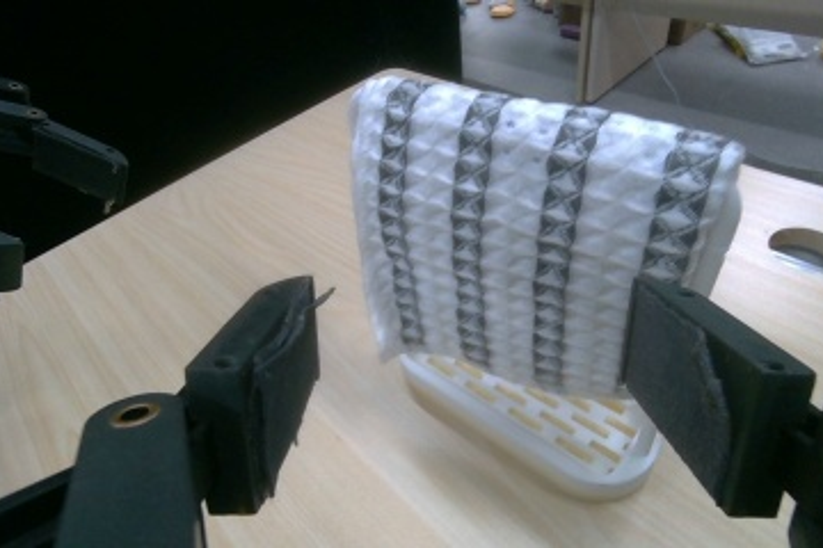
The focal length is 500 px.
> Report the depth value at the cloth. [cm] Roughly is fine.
18 cm
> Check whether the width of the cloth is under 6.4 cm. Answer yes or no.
No
